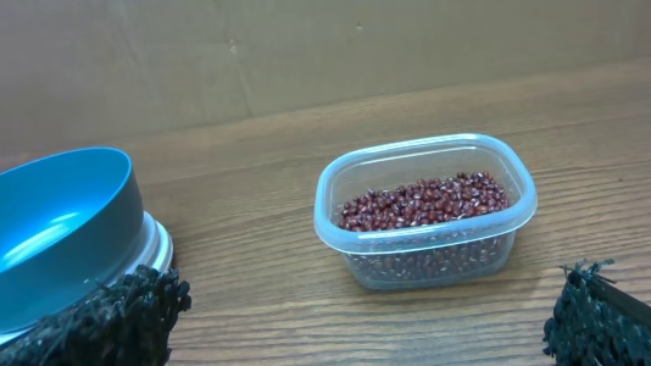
State the distance between the gripper fingertips and the deep blue bowl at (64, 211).

about 40.3cm

